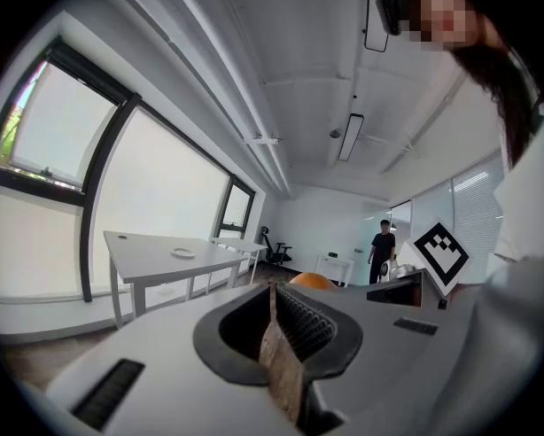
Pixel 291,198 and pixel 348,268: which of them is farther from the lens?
pixel 291,198
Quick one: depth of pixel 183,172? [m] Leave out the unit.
1.33
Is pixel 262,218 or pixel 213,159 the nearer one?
pixel 213,159
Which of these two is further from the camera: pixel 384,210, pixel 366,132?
pixel 384,210
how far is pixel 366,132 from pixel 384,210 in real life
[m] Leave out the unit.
2.12
